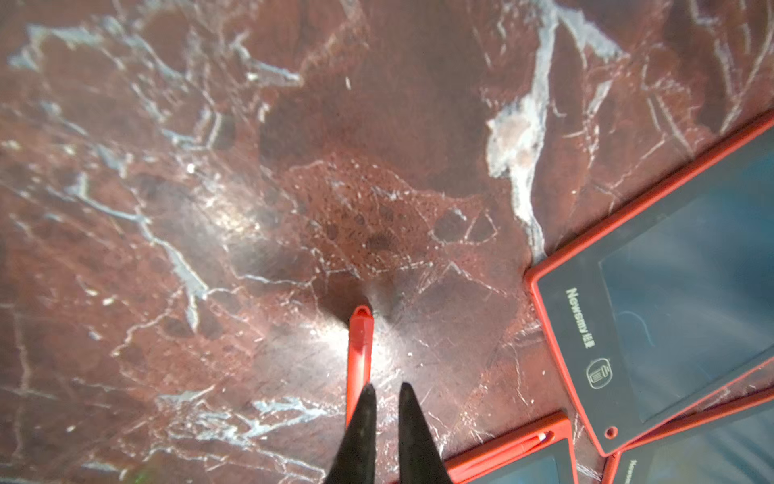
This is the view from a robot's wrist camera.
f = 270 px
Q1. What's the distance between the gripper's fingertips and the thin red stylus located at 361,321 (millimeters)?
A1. Looks like 25 mm.

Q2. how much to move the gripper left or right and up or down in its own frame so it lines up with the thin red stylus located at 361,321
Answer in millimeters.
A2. The gripper should go 9 mm to the left and 20 mm up.

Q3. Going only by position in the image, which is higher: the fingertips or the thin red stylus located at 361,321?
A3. The thin red stylus located at 361,321 is higher in the image.

